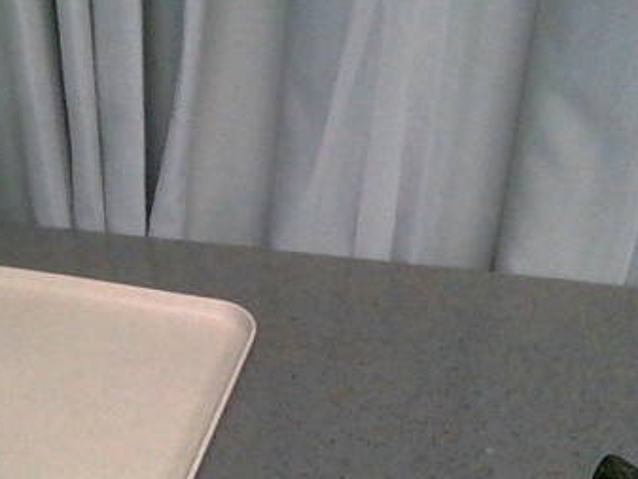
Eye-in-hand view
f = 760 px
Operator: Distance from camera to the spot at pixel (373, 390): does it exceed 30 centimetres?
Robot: yes
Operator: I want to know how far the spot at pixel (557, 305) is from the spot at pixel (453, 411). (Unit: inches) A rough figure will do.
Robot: approximately 7 inches
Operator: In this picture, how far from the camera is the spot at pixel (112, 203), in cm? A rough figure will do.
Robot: approximately 66 centimetres
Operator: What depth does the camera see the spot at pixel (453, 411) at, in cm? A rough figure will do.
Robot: approximately 49 centimetres
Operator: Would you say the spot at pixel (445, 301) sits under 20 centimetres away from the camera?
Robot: no
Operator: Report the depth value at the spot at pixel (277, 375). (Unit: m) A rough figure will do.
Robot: approximately 0.51 metres
